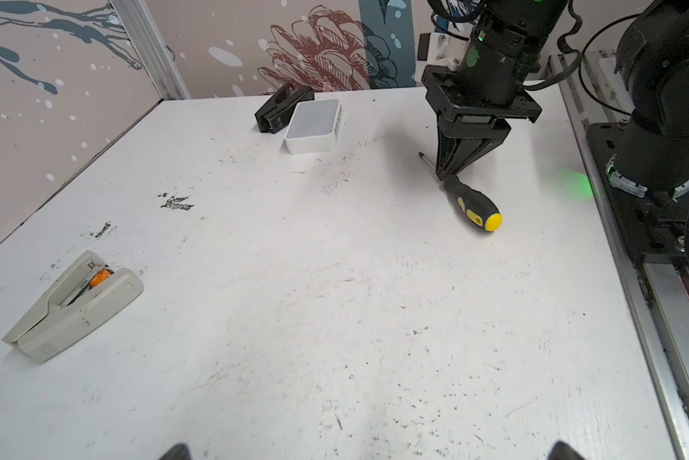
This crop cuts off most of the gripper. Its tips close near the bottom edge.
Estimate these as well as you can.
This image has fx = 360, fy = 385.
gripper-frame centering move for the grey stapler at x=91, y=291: left by 25.8 cm, down by 9.2 cm
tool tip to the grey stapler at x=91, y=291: 35.3 cm
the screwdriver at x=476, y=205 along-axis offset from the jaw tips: 26.7 cm
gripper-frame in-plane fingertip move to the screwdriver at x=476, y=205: right by 10.7 cm, down by 2.7 cm
